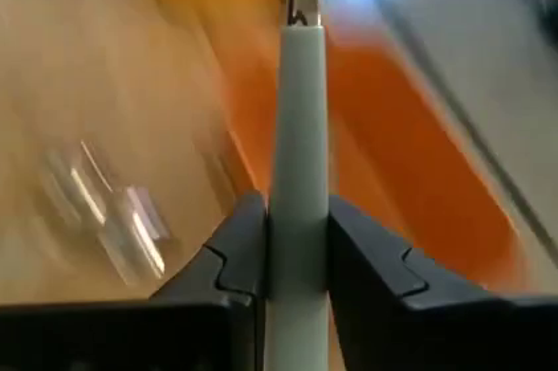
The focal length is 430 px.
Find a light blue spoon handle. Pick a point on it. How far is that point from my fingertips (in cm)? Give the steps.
Where the fingertips would meet: at (304, 209), depth ≈ 10.9 cm
Light blue spoon handle: at (297, 327), depth ≈ 8.4 cm
Ahead = object depth − fingertip depth = 8.4 − 10.9 = -2.5 cm
Right of the fingertips ≈ -0.4 cm
Down from the fingertips ≈ 1.9 cm
Total distance = √(ahead² + right² + down²) = √((-2.5)² + (-0.4)² + 1.9²) = 3.2 cm
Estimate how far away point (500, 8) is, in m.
2.447
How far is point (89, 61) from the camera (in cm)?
33.3
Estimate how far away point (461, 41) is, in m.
2.132
